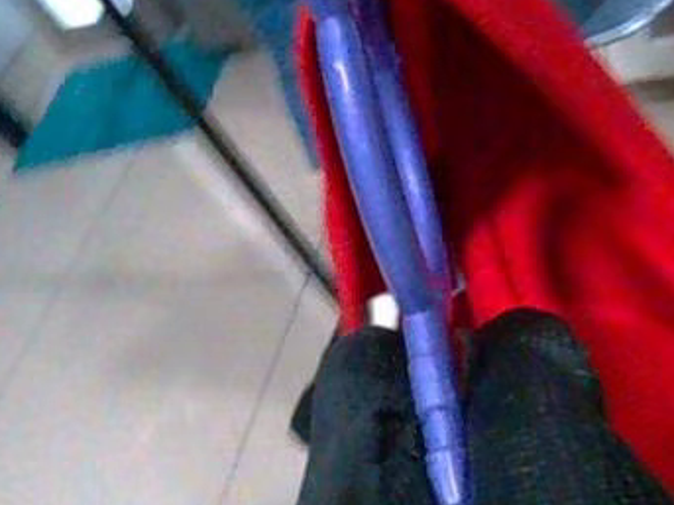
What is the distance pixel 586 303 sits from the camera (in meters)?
0.12

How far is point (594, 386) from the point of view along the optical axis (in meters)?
0.07

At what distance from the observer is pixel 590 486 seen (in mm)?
59

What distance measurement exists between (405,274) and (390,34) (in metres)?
0.03

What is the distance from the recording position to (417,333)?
3.05 inches

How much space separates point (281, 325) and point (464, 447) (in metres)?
1.05

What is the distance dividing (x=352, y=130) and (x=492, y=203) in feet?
0.16

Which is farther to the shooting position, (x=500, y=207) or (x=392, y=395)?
(x=500, y=207)

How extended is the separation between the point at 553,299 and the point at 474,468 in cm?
5.7

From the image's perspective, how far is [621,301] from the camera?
4.74 inches

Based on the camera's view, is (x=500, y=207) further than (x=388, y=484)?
Yes

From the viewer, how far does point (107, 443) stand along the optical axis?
1.11 m

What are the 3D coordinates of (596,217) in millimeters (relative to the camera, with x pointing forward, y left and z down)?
(120, -40, -6)

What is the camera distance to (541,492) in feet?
0.20

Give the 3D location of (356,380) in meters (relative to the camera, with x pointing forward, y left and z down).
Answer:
(0.079, -0.002, 0.013)

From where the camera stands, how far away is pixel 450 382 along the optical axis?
0.246 feet

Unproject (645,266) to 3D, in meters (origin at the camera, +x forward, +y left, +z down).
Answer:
(0.120, -0.049, 0.002)

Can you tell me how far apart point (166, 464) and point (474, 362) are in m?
1.03

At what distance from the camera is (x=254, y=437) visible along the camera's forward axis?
101.0 cm

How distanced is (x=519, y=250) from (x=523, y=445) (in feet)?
0.19

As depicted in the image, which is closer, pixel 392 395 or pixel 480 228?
pixel 392 395
